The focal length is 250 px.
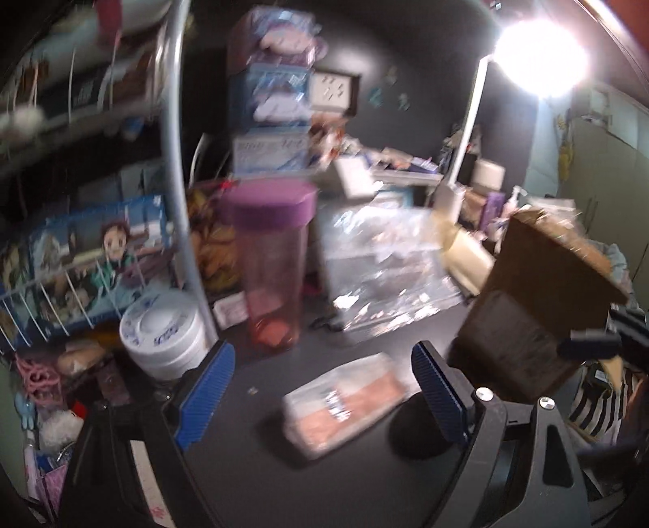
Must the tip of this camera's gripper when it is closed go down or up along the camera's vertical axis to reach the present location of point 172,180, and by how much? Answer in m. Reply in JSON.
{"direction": "up", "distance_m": 0.100}

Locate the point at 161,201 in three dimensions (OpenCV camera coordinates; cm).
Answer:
(-16.7, -7.5, 20.9)

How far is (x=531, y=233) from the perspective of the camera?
0.16m

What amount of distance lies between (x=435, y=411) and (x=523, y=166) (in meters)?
0.71

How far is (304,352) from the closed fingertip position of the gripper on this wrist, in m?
0.14

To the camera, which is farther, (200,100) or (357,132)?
(357,132)

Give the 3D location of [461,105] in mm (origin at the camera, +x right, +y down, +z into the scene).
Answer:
(399, -486, 511)

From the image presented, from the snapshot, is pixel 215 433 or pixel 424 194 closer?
pixel 215 433

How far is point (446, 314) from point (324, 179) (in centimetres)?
25.5

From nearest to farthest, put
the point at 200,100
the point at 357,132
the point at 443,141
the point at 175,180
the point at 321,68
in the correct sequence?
the point at 175,180
the point at 200,100
the point at 321,68
the point at 357,132
the point at 443,141

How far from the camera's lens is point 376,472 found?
0.16 m

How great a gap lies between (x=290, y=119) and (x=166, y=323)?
256 millimetres

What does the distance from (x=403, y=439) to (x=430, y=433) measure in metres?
0.03

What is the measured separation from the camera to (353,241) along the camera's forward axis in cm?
30.8

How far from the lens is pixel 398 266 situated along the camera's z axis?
335 mm

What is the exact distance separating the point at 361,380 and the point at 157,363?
0.583 feet

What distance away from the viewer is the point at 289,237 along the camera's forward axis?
0.604ft

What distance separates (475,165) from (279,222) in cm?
62.9

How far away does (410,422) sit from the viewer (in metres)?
0.20

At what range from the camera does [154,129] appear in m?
0.27

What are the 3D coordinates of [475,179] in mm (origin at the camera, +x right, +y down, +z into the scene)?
(409, -255, 543)

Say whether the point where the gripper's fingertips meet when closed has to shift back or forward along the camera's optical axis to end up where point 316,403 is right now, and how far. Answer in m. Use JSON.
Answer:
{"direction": "forward", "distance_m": 0.064}

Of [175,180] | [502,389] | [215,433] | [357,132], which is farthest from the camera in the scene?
[357,132]

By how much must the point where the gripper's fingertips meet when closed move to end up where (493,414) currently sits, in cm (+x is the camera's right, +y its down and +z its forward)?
(5.5, 1.1, -7.4)

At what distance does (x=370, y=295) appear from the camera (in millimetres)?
304

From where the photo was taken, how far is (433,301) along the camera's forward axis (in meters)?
0.34

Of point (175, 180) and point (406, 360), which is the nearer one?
point (175, 180)
